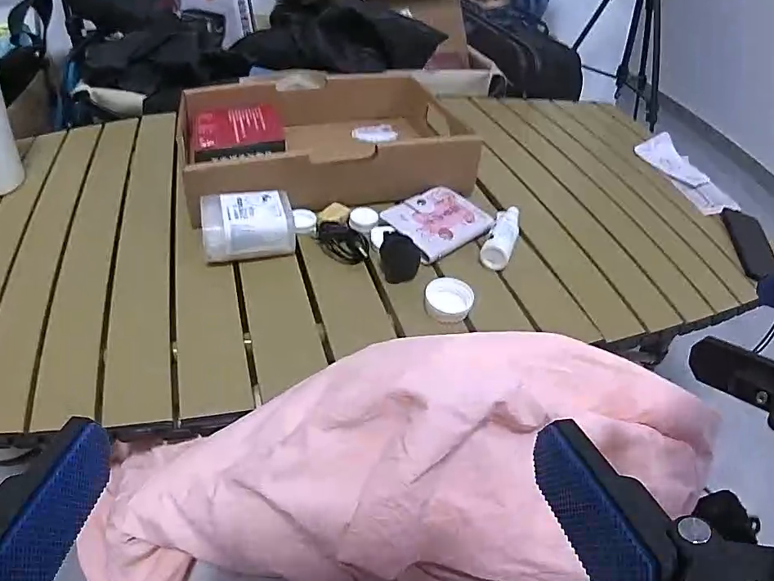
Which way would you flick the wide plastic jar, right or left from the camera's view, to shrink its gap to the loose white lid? right
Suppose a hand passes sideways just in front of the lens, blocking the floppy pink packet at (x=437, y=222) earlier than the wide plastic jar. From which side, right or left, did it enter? right
